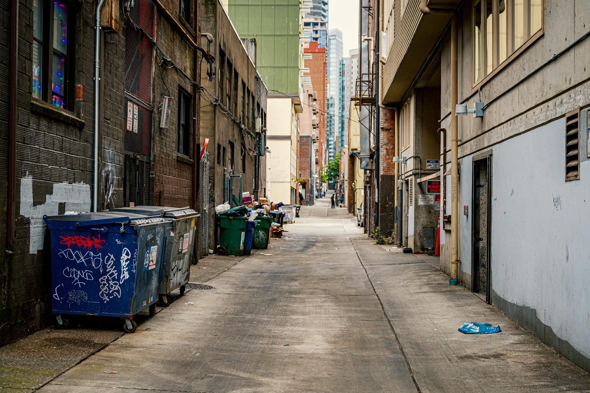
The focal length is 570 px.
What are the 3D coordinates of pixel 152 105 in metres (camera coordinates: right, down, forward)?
(-2.91, -1.86, 11.67)

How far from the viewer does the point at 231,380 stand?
5238mm

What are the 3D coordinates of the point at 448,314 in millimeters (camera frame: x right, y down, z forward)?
(2249, 1728, 8375)

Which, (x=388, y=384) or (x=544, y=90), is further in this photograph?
(x=544, y=90)

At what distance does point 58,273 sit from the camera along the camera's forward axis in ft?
22.1

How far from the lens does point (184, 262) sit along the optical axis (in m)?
9.34

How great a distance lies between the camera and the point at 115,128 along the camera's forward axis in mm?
9086

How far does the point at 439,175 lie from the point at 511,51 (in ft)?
21.4

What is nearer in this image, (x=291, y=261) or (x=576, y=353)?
(x=576, y=353)

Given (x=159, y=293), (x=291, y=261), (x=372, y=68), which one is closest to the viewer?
(x=159, y=293)

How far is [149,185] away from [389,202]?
527 inches

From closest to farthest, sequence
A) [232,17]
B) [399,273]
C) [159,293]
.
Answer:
[159,293] → [399,273] → [232,17]

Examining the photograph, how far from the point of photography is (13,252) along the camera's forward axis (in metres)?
6.14

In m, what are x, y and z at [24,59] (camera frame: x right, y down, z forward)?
(-3.05, -1.54, 6.43)

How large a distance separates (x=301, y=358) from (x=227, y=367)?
0.85 meters

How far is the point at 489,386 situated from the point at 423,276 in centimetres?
729

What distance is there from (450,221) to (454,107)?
7.80ft

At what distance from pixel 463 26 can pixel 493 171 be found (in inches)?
152

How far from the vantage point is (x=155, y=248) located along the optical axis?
755cm

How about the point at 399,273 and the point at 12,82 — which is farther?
the point at 399,273

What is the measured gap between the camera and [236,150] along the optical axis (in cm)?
2233

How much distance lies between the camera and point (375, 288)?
10898mm

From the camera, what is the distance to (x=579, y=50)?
576 centimetres
